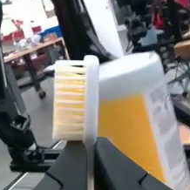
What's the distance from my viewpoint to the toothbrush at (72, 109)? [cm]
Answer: 10.0 cm.
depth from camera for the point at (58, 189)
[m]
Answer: Close to 0.065 m.
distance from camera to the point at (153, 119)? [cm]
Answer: Around 32.9 cm.
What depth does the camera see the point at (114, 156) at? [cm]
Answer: It's roughly 8.8 cm from the lens.
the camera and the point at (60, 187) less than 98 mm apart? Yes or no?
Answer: Yes
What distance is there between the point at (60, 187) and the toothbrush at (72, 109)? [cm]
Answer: I get 3.8 cm.
